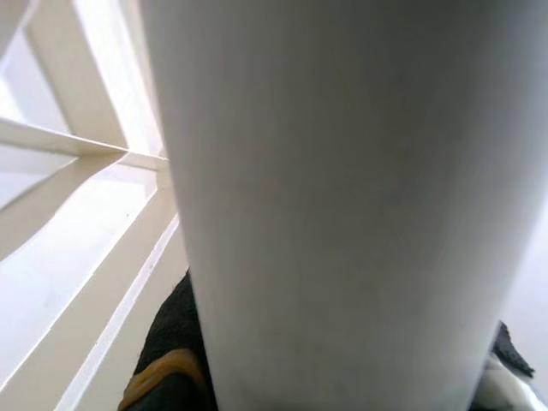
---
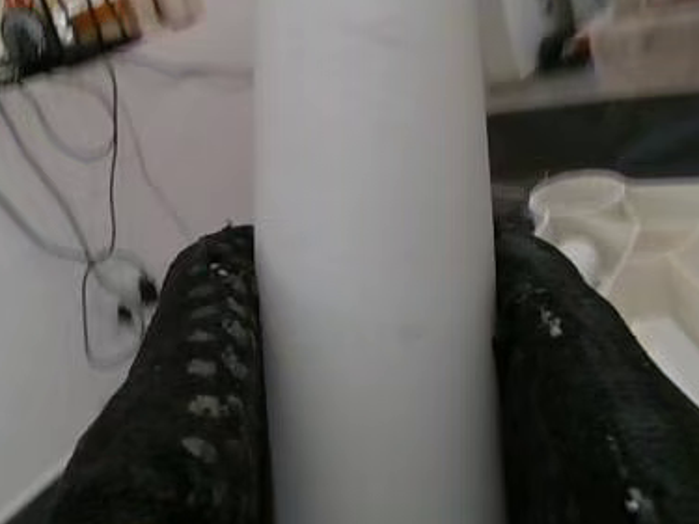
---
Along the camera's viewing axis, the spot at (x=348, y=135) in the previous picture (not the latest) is 4.6 centimetres out.
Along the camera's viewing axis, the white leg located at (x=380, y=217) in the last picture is 7.7 centimetres out.
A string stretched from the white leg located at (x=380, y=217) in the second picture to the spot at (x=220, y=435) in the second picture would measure 2.8 centimetres.
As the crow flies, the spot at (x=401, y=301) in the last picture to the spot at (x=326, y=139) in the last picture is 1.8 centimetres.
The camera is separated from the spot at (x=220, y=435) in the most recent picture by 6.2 centimetres.
